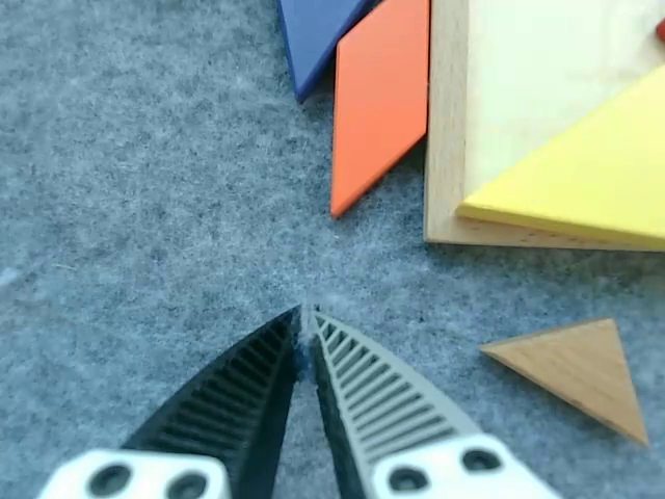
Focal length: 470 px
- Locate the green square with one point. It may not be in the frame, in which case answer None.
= None
